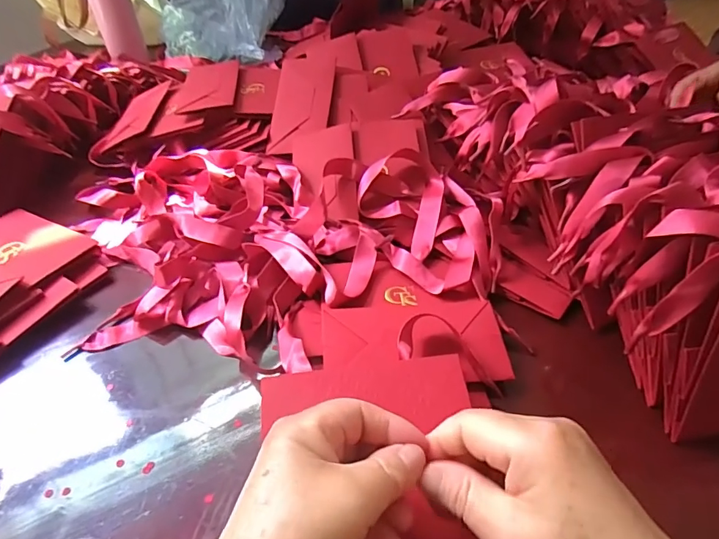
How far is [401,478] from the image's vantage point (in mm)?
211

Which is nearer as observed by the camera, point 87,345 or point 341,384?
point 341,384

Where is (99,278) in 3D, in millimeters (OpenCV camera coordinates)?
(-251, 9, 437)

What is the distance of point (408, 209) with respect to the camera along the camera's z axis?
453 millimetres

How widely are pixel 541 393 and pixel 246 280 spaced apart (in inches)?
10.46

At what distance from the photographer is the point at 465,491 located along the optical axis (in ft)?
0.706

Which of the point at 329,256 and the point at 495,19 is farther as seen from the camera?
the point at 495,19

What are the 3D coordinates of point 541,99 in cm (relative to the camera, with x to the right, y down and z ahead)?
(16.9, -15.7, 42.3)

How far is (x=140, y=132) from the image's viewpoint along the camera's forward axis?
55.9cm

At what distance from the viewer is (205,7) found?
2.838 ft

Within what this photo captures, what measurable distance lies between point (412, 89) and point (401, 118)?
0.207 ft

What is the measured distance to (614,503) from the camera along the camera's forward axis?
18.3 centimetres

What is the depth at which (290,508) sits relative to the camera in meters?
0.183

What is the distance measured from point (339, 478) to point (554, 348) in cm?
26.0

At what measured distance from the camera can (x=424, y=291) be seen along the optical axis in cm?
39.9

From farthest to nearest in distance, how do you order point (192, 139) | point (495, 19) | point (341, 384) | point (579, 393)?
1. point (495, 19)
2. point (192, 139)
3. point (579, 393)
4. point (341, 384)

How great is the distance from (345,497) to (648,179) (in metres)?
0.317

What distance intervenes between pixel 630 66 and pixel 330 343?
691 millimetres

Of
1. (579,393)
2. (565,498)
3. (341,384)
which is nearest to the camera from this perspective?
(565,498)

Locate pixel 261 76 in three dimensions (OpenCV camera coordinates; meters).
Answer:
(-0.139, -0.274, 0.644)

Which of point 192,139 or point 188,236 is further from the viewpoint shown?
point 192,139

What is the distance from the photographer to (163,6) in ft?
3.105

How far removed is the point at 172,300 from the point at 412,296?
0.218m
